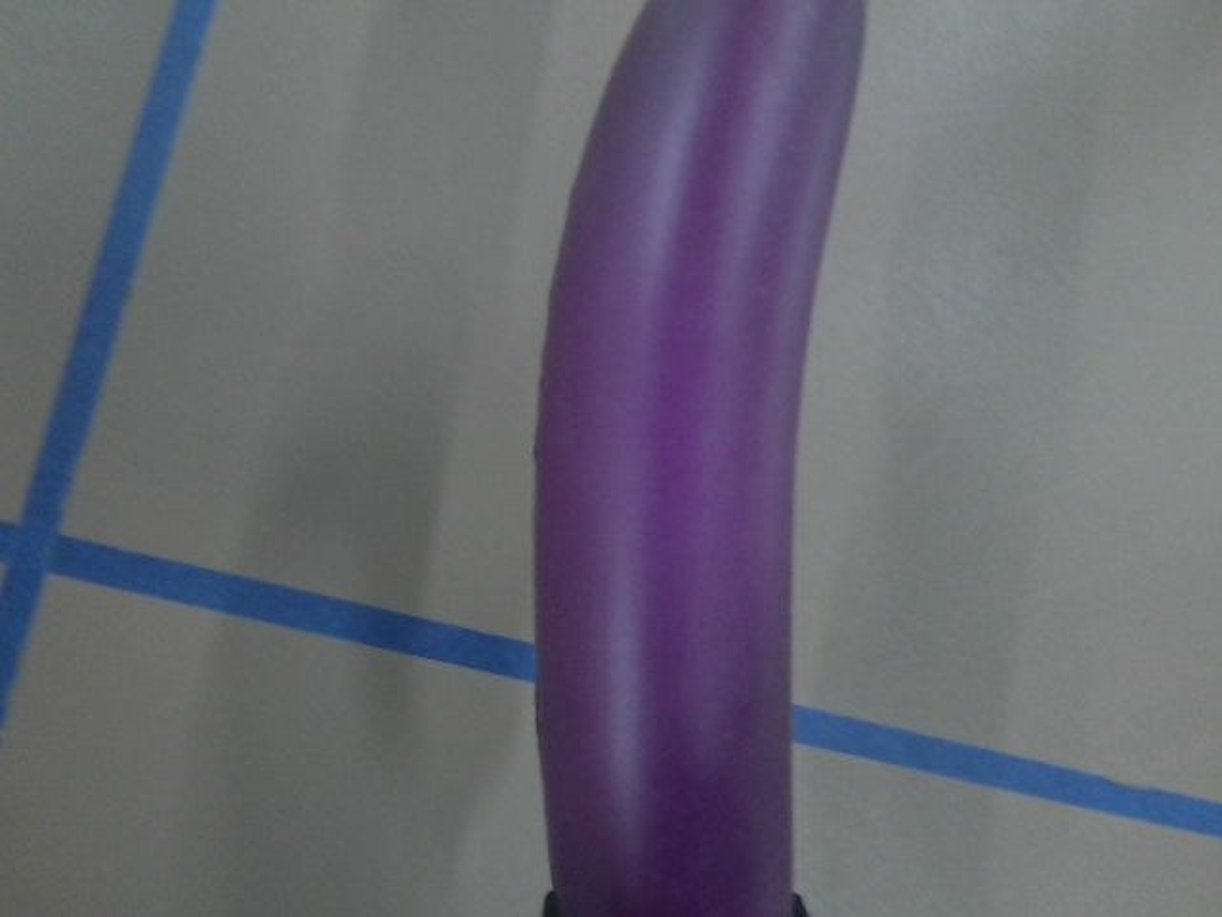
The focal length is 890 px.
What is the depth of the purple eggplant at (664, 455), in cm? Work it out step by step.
True span ≈ 3.1 cm
Opposite edges: (535, 445), (792, 465)
Span in pixels = √((792 − 535)² + (465 − 445)²) = 258 px
Distance from the camera = focal length × true span ÷ span in pixels = 890 × 3.1 ÷ 258 = 10.7 cm
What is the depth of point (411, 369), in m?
0.23
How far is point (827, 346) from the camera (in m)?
0.25
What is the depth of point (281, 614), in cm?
22.3
